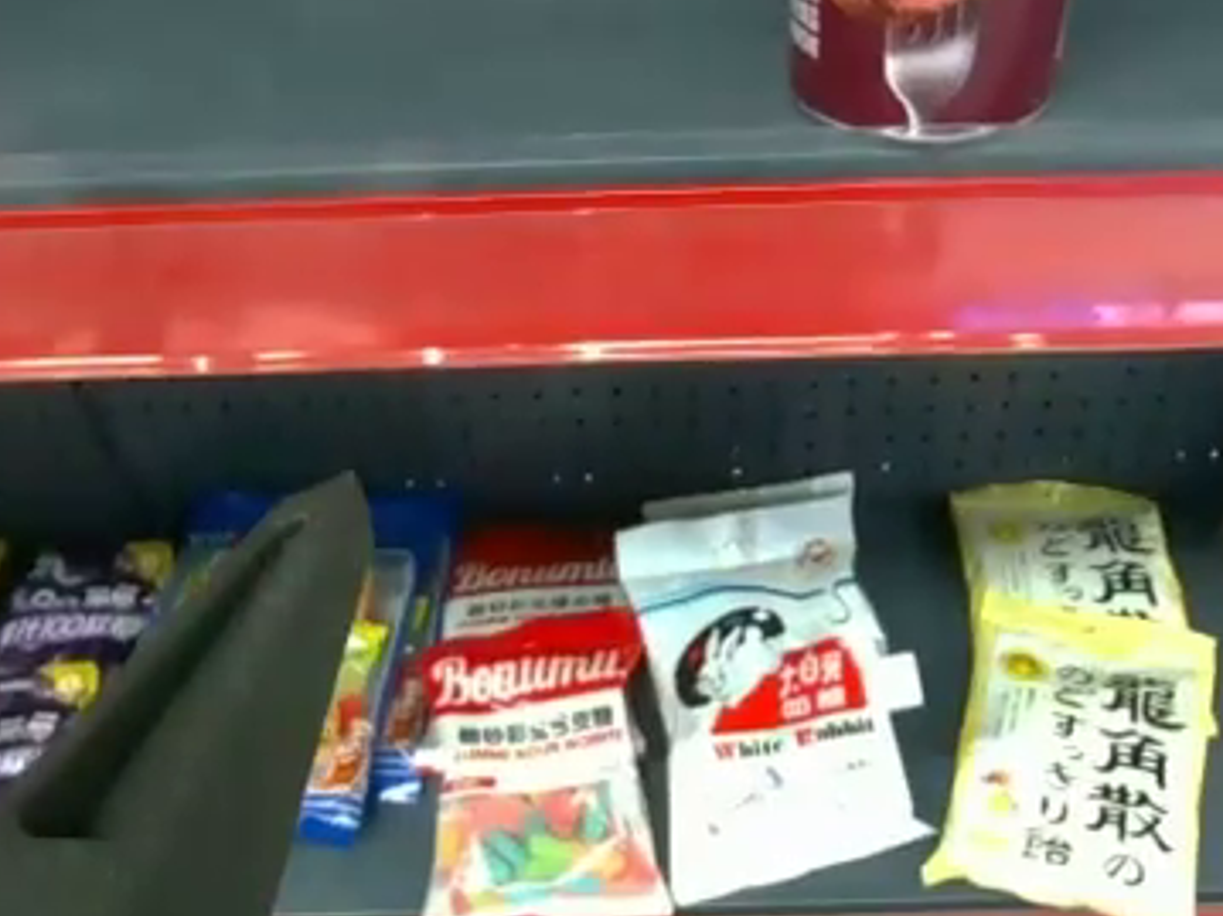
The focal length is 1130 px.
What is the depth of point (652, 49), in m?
0.307
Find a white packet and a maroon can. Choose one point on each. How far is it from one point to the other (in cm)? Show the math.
White packet: at (778, 692), depth ≈ 61.3 cm
Maroon can: at (935, 25), depth ≈ 24.8 cm
Gap across the image ≈ 19.2 cm
Depth gap = 61.3 - 24.8 = 36.5 cm
Total distance = √(gap across the image² + depth gap²) = √(19.2² + 36.5²) = 41.2 cm
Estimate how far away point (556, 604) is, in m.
0.670
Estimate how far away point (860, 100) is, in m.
0.264
